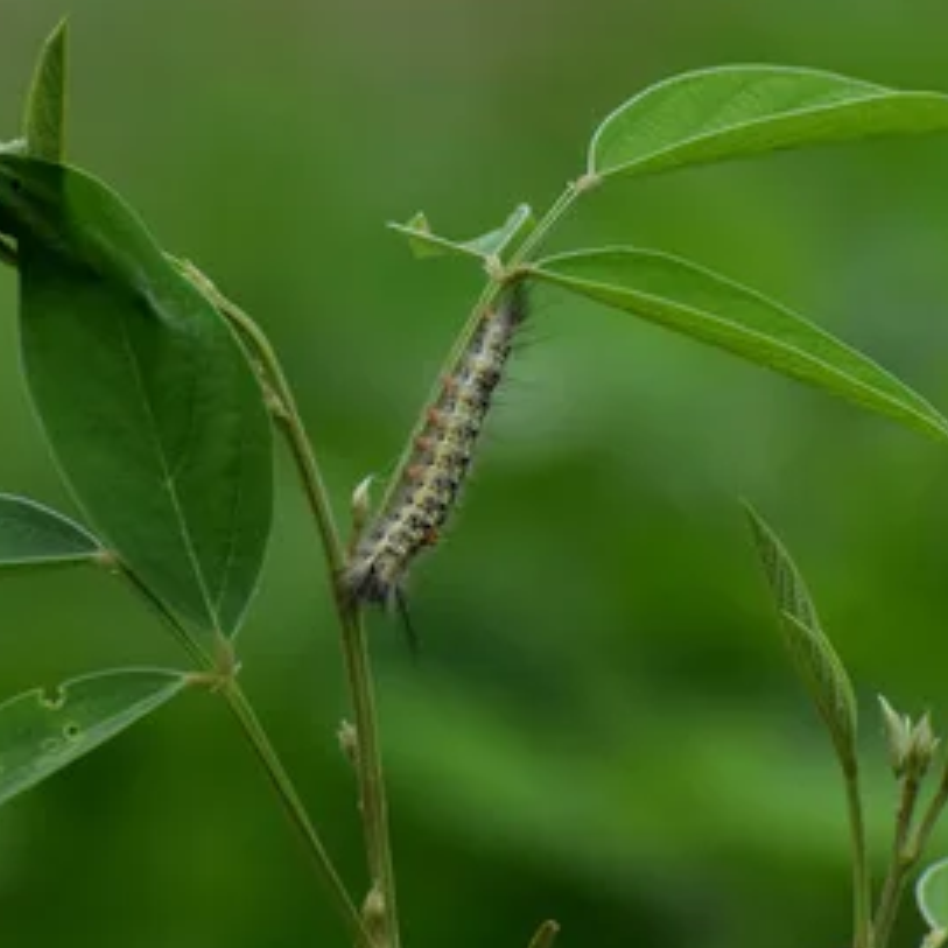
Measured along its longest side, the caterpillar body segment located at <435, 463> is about 36 mm.
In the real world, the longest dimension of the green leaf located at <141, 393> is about 47 mm.
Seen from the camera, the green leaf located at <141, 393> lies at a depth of 474 mm.
